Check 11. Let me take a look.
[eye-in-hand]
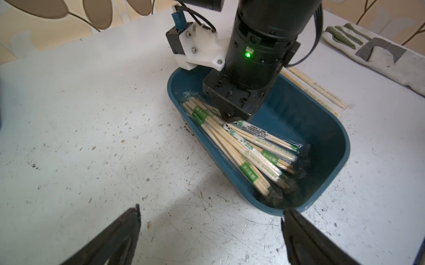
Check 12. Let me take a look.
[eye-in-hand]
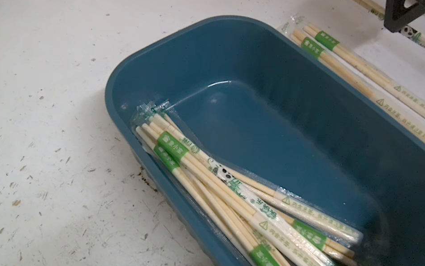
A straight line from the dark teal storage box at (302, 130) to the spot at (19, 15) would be 37.0 cm long.
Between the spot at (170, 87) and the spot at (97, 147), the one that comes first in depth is the spot at (97, 147).
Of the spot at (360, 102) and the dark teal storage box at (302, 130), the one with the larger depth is the dark teal storage box at (302, 130).
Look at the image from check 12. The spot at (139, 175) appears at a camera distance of 26.2 cm.
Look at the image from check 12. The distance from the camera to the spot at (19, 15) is 39.1 cm.
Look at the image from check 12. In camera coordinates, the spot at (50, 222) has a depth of 23.0 cm.
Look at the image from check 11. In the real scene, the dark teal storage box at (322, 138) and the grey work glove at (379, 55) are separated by 31.8 cm, point to point.
